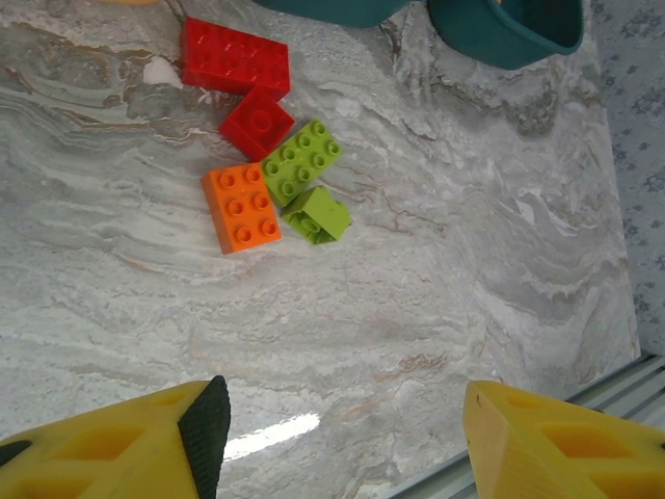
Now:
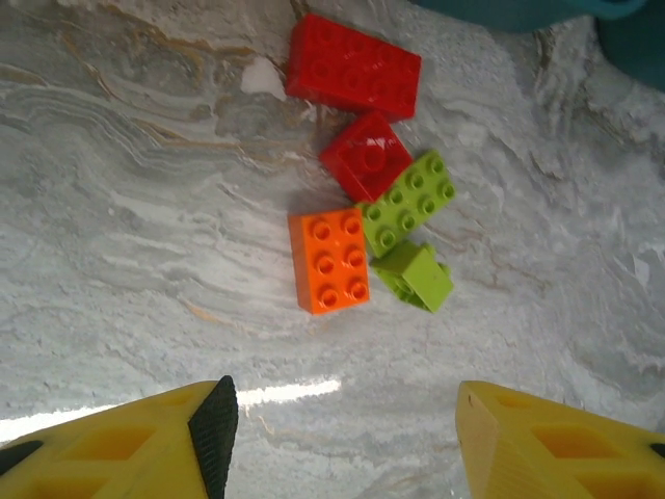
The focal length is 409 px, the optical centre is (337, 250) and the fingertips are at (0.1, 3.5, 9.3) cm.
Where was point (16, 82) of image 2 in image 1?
out of view
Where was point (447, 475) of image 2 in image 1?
[394, 404]
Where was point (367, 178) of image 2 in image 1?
[260, 138]
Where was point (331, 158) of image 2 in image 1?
[229, 128]
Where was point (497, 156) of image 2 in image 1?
[374, 123]
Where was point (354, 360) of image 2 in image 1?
[283, 300]
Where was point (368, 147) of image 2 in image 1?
[256, 113]
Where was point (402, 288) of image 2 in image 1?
[311, 229]
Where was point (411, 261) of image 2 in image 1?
[309, 197]
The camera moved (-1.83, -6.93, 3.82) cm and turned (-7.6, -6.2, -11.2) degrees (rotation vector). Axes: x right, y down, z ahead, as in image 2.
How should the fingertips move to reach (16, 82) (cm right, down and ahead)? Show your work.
Same point in image 1: out of view, so can't triangulate
Depth by eye ≈ 14.8 cm
Right of the camera ≈ -11.8 cm
Down from the camera ≈ -6.1 cm
Offset = (right, down, depth) - fingertips = (-11.8, -6.1, 14.8) - (0.1, 3.5, 9.3) = (-11.9, -9.6, 5.5) cm
Is that point where the fingertips would close? no
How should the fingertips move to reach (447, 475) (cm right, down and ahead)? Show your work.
Same point in image 1: (394, 404)
Lens distortion: small
With the camera's turn undone = (394, 404) rotated by (7.6, 6.2, 11.2) degrees = (411, 359)
Disparity in y = 359 - 475 = -116 px
Pixels from centre = 359 - 250 = 109 px
Depth = (focal length * move down - pixels from centre * move ahead) / disparity = (409 * (-6.93) - 109 * 3.82) / (-116) = (-2834.37 - 416.38) / (-116) = -3250.75 / (-116) = 28.0 cm
Right of the camera ≈ 7.6 cm
Down from the camera ≈ 15.6 cm
Offset = (right, down, depth) - fingertips = (7.6, 15.6, 28.0) - (0.1, 3.5, 9.3) = (7.5, 12.1, 18.7) cm
Is that point where the fingertips would close? no
